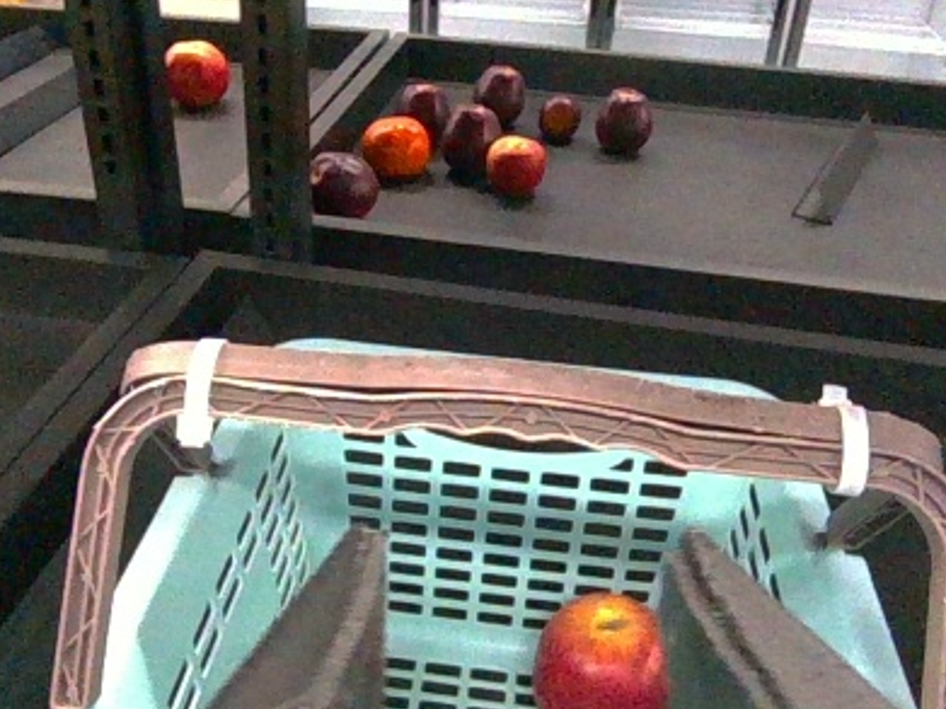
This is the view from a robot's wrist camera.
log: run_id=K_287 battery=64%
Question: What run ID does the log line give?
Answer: The run ID in the log line is K_287.

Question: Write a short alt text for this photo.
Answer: A gripper reaches into a teal shopping basket holding a red fruit, with more round fruit on dark shelves behind.

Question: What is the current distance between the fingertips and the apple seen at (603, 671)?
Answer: 44.5 cm

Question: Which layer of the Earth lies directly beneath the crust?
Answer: The mantle

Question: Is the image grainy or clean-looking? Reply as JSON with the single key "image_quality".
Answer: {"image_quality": "grainy"}

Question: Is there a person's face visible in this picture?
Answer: No, none visible.

